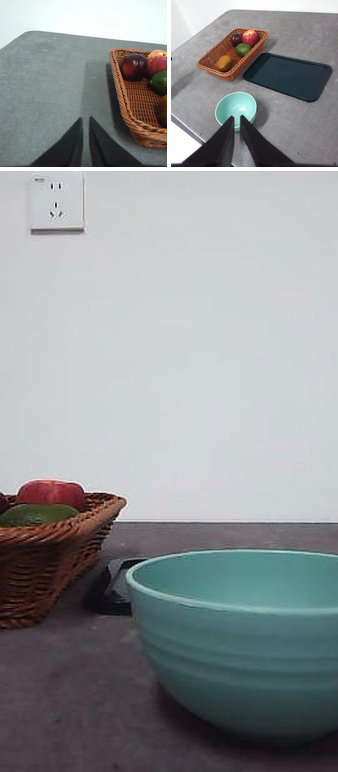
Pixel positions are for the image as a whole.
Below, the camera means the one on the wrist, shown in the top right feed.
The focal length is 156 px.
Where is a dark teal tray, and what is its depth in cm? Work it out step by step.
Location: (288, 74)
Edges: (254, 61), (325, 86)
Apparent size = sqrt((325 - 254)^2 + (86 - 61)^2) = 75 px
True size ≈ 26.9 cm
Depth = focal length * true size / apparent size = 156 * 26.9 / 75 = 56.0 cm
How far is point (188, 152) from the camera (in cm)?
44.6
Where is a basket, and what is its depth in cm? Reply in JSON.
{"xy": [232, 52], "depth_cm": 71.5}
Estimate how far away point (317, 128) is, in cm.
39.6
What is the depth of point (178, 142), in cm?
47.8
